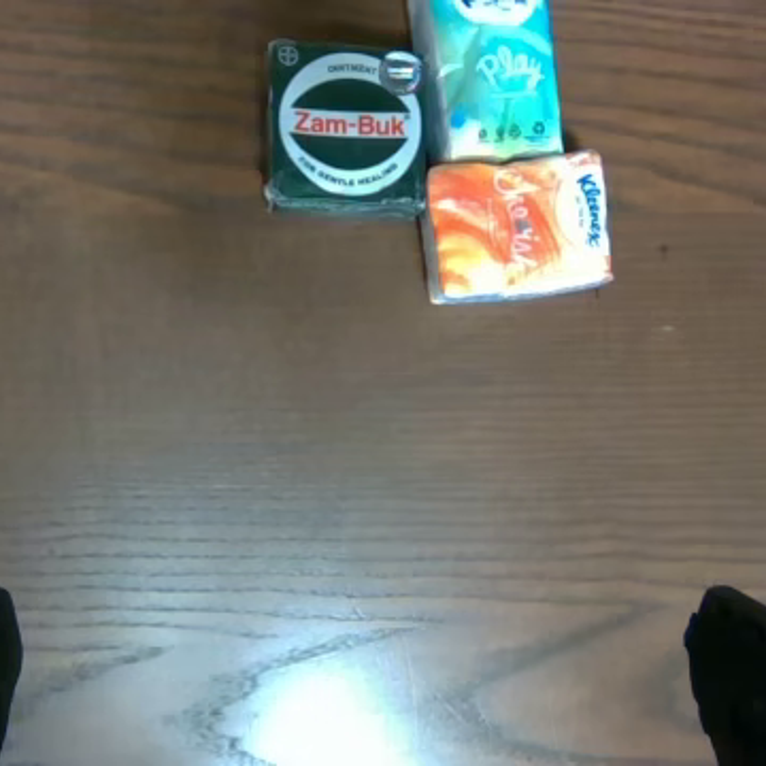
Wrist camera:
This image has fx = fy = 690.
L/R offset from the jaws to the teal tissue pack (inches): right by 2.1
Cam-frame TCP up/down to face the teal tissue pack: up
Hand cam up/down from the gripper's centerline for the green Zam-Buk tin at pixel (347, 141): up
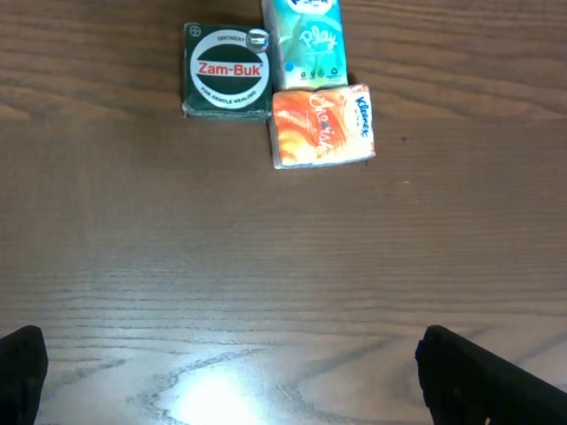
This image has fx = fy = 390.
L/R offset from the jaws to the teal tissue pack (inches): right by 2.1
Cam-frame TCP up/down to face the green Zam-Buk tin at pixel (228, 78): up
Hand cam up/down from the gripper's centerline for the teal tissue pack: up
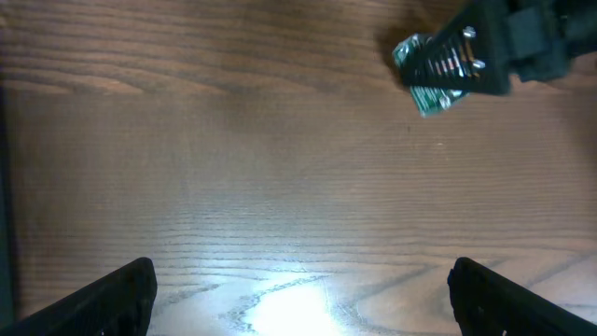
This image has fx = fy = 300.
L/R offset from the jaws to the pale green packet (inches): right by 4.7
